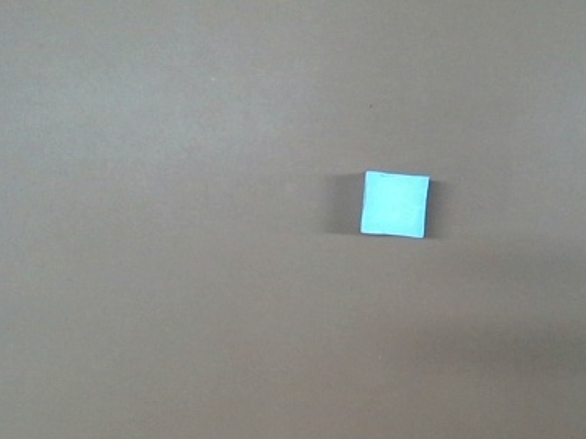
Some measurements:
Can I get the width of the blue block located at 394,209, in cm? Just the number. 6.0
